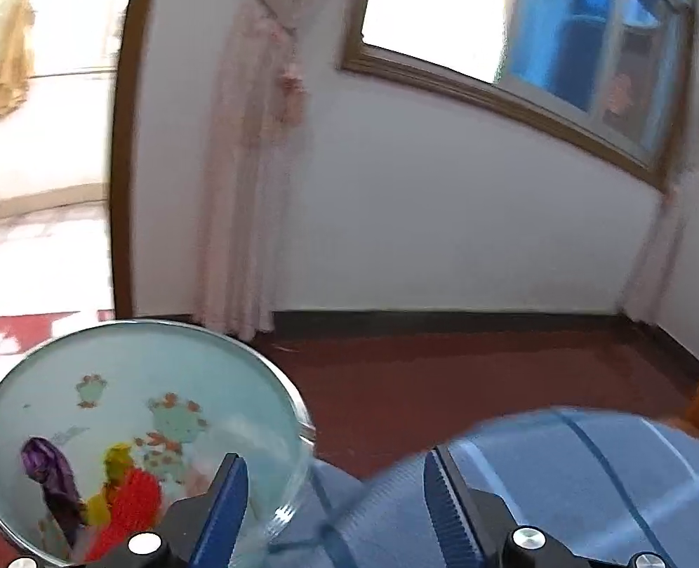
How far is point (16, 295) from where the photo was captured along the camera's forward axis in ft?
4.381

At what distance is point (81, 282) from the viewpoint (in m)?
1.511

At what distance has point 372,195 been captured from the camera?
1.297 meters

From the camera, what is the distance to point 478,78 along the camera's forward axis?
1.286m

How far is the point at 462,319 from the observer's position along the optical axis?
1684 millimetres

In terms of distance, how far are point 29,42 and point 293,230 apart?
2146 millimetres

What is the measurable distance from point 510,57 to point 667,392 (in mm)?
1712

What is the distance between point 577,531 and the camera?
7.95 inches

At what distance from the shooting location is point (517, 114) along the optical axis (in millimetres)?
1334

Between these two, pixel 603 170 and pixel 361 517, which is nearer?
pixel 361 517

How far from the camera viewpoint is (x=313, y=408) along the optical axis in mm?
1163

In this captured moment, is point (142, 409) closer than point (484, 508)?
No

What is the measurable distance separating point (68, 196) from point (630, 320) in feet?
11.560

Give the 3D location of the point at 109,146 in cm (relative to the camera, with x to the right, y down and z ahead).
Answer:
(-59.1, -36.9, 93.3)

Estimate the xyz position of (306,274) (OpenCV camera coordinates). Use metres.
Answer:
(-0.133, -0.031, 1.339)

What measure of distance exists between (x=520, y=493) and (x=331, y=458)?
0.863 meters

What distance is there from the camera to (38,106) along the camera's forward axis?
6.501 ft

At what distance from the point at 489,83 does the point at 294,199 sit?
769 mm

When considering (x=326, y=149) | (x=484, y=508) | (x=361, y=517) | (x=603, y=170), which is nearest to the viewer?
(x=484, y=508)

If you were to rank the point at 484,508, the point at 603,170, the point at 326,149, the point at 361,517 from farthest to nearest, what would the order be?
1. the point at 603,170
2. the point at 326,149
3. the point at 361,517
4. the point at 484,508

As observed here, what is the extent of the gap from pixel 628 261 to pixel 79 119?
325.8 centimetres

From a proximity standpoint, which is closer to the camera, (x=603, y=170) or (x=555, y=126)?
(x=555, y=126)

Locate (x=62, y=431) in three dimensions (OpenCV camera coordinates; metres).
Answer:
(-0.238, 0.113, 0.285)
